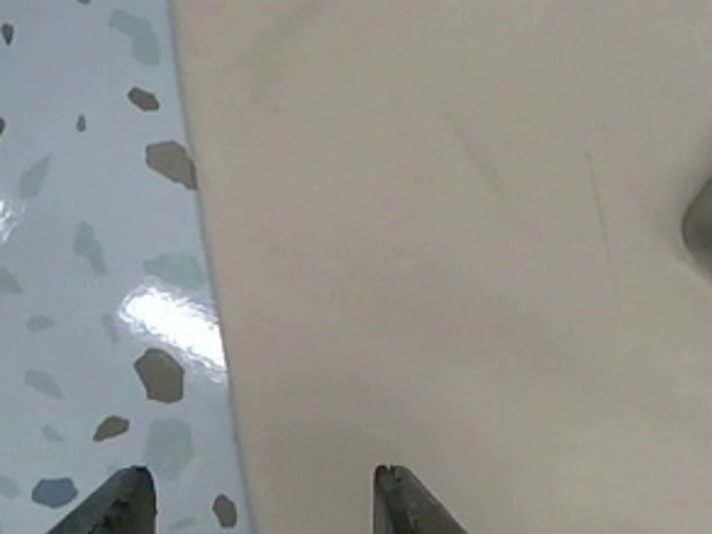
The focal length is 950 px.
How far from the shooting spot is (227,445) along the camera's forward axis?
33.6 centimetres

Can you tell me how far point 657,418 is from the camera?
36.6cm

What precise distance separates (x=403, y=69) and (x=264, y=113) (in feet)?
0.158

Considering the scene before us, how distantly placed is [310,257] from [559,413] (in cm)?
11.3

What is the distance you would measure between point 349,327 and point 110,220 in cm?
9.0

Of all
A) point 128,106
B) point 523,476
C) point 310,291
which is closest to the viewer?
point 128,106

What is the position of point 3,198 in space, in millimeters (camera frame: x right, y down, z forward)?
(-114, -22, 303)

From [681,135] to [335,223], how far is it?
12.6cm

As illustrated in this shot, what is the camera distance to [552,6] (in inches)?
12.71

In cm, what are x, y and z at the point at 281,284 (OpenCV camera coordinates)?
(-2.6, 0.6, 32.7)

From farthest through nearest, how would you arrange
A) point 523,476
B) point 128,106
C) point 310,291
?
point 523,476, point 310,291, point 128,106

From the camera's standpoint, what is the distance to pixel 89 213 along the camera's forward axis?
309mm

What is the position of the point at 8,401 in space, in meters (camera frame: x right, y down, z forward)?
(-0.119, 0.046, 0.318)

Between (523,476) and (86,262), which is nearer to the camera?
(86,262)

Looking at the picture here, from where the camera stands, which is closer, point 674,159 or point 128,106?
point 128,106

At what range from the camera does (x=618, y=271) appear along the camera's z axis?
1.144 feet

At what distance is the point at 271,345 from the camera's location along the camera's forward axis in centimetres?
33.1

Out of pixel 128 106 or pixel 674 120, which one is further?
pixel 674 120

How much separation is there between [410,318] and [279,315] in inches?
1.85

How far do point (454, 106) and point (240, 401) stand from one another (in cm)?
12.6

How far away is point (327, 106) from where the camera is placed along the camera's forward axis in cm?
31.6

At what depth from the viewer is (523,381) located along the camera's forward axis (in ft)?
1.156

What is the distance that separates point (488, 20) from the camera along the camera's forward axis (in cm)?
32.0
